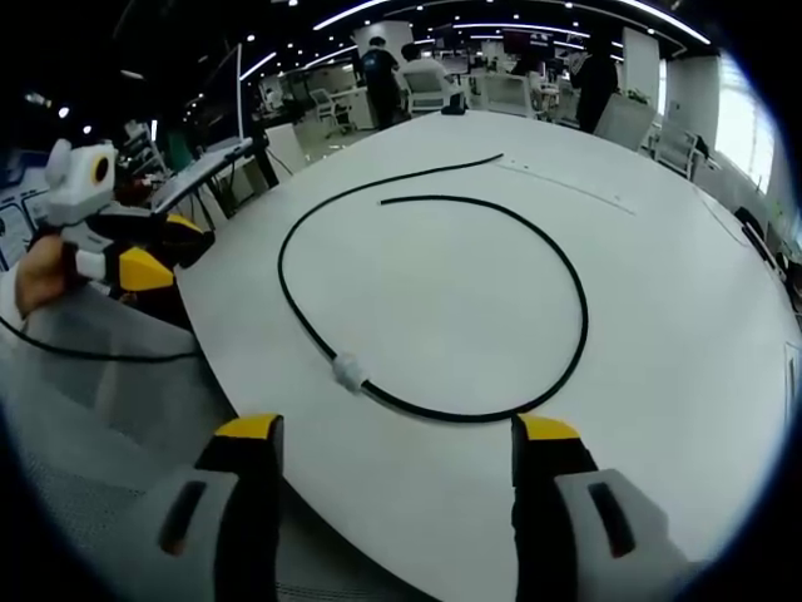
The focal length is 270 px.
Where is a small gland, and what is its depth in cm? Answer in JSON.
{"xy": [348, 371], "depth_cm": 21.6}
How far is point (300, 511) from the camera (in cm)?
14.6
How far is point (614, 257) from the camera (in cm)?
25.5
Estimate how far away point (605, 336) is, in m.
0.20
